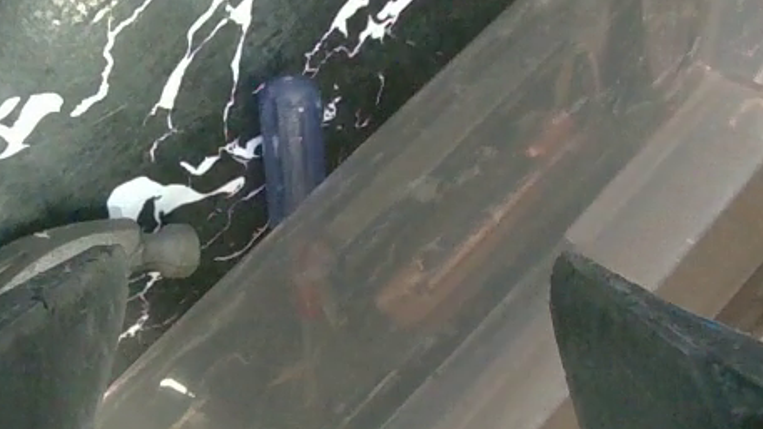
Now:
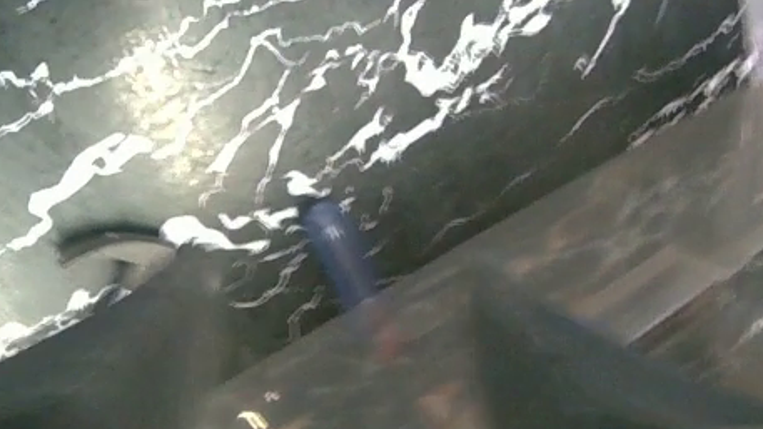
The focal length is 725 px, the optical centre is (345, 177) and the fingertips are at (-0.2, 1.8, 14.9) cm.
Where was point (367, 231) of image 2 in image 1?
[357, 130]
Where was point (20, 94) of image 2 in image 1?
out of view
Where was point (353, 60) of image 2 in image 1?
out of view
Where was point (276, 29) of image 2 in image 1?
out of view
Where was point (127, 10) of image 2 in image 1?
out of view
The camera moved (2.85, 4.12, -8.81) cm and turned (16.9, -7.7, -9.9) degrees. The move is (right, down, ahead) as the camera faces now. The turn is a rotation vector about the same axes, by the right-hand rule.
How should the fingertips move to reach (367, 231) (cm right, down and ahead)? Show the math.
Same point in image 1: (357, 130)
Lens distortion: small
With the camera's turn undone = (357, 130) rotated by (-16.9, 7.7, 9.9) degrees = (446, 359)
Disparity in y = 359 - 231 = 128 px
Pixels from centre = 359 - 177 = 182 px
Depth = (focal length · move down - pixels from centre · move ahead) / disparity = (725 · 4.12 - 182 · (-8.81)) / 128 = (2987 - (-1603.42)) / 128 = 4590.42 / 128 = 35.9 cm
Right of the camera = (x - centre x) · depth / focal length = (367 - 345) · 35.9 / 725 = 1.1 cm
Down from the camera = (y - centre y) · depth / focal length = (231 - 177) · 35.9 / 725 = 2.7 cm
Offset = (right, down, depth) - fingertips = (1.1, 2.7, 35.9) - (-0.2, 1.8, 14.9) = (1.3, 0.9, 21.0) cm
Would closing now pinch that exact spot? no
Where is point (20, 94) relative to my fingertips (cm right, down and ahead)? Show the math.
Same point in image 1: out of view, so can't triangulate
Estimated depth ≈ 26.8 cm
Right of the camera = (x - centre x) · depth / focal length = (20 - 345) · 26.8 / 725 = -12.0 cm
Down from the camera = (y - centre y) · depth / focal length = (94 - 177) · 26.8 / 725 = -3.1 cm
Offset = (right, down, depth) - fingertips = (-12.0, -3.1, 26.8) - (-0.2, 1.8, 14.9) = (-11.8, -4.9, 11.9) cm
Would closing now pinch that exact spot? no
